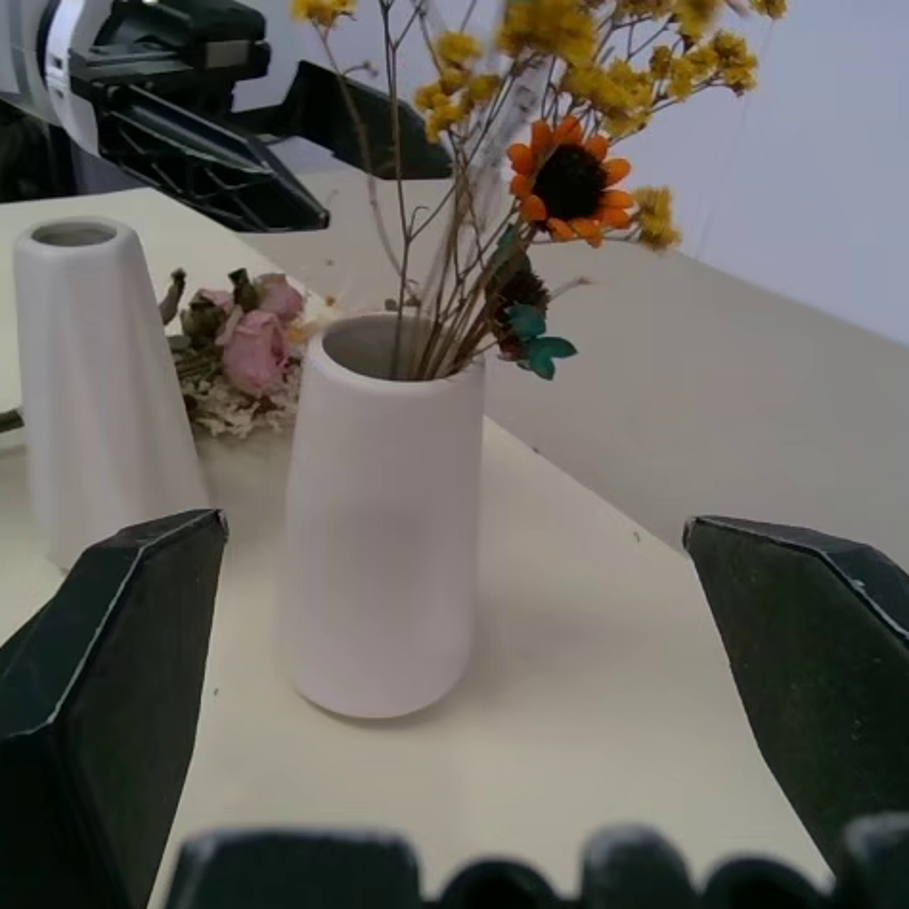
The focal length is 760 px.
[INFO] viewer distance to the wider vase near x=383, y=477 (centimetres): 22.8
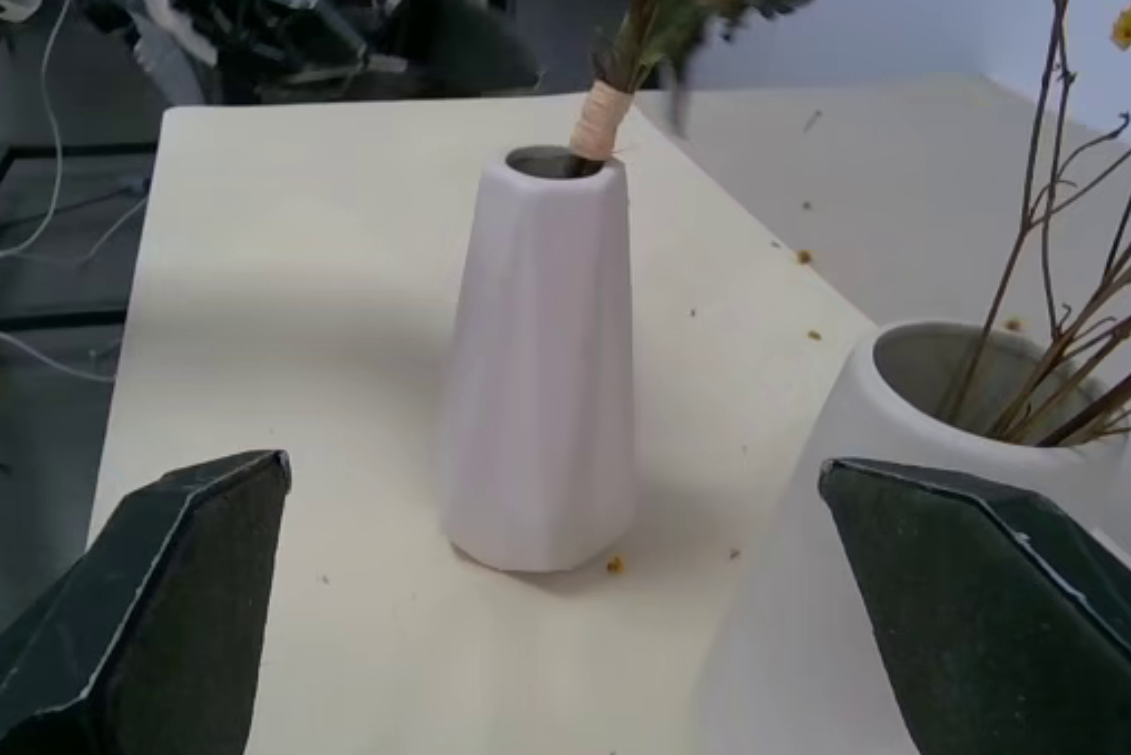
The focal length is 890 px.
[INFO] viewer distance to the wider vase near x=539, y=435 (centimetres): 28.3
